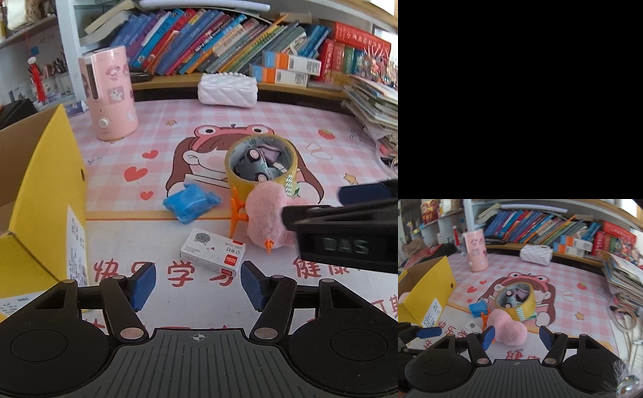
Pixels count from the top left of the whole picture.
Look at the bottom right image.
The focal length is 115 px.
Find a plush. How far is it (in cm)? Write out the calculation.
Pixel: (508, 329)
Edges: (488, 317), (524, 342)
Apparent size = √((524 - 488)² + (342 - 317)²) = 44 px
Physical size ≈ 7.4 cm
Distance = focal length · physical size / apparent size = 115 · 7.4 / 44 = 19.3 cm
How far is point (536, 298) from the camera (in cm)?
29.9
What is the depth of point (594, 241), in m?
0.380
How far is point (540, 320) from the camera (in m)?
0.247
